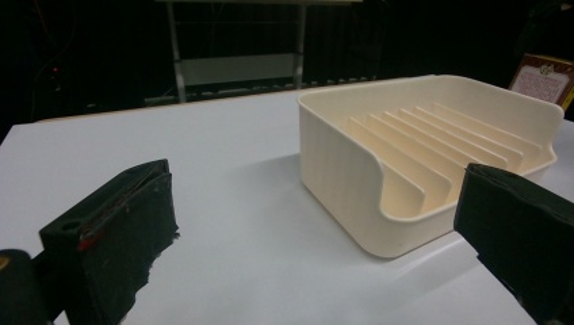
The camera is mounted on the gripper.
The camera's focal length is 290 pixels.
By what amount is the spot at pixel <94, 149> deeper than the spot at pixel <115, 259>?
Behind the spot at pixel <115, 259>, at a greater camera distance, sits the spot at pixel <94, 149>, by 28.0 centimetres.
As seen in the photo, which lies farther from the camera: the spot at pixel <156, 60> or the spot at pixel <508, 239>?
Seen from the camera, of the spot at pixel <156, 60> and the spot at pixel <508, 239> the further one is the spot at pixel <156, 60>.
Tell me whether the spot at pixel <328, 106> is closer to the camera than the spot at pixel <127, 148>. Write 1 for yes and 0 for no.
1
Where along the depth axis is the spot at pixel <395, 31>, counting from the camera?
In this image, the depth of the spot at pixel <395, 31> is roughly 151.7 centimetres.
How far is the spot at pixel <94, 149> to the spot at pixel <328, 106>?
The distance separating the spot at pixel <94, 149> and the spot at pixel <328, 106> is roughly 27.7 centimetres.
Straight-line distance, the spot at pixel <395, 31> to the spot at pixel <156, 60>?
The Euclidean distance from the spot at pixel <395, 31> to the spot at pixel <156, 60> measures 125.9 centimetres.
